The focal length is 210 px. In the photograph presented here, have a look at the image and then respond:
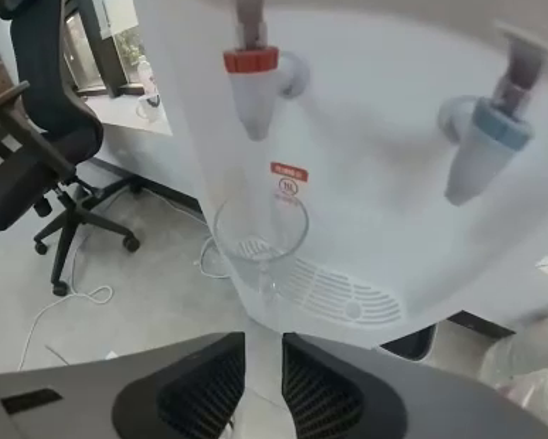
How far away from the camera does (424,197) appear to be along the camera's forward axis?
0.129 meters

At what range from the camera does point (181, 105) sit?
0.142m

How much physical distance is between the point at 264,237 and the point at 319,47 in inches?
7.88

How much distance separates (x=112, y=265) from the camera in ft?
2.470

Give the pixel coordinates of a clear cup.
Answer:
[259, 240]

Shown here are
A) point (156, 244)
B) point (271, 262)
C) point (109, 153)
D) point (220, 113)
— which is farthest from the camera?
point (109, 153)

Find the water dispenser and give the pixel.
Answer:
(383, 201)

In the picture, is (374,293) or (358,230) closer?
(358,230)

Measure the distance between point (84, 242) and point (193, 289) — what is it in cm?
65.6

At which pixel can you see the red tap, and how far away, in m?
[252,81], 0.084 m

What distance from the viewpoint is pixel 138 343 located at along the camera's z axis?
0.573 meters

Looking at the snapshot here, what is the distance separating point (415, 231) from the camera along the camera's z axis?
150 millimetres

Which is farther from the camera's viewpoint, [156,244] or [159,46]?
[156,244]

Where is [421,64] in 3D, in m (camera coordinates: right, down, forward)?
(0.073, -0.077, 0.081)

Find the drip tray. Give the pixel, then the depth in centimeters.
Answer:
[347, 293], 24.0 centimeters

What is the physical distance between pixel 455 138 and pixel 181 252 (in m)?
0.857

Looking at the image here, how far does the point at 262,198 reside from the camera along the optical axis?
0.215 m

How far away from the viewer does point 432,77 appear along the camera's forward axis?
0.270 ft

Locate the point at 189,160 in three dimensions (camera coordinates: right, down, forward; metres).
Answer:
(-0.077, -0.054, 0.185)

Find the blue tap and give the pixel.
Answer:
[482,145]

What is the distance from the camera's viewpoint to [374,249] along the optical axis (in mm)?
189

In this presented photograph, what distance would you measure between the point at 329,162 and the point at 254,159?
0.217ft
